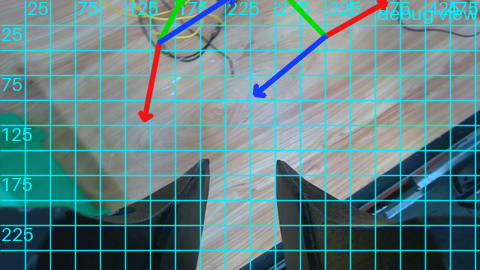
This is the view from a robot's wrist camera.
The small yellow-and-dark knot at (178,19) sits 15cm from the gripper's fingertips.
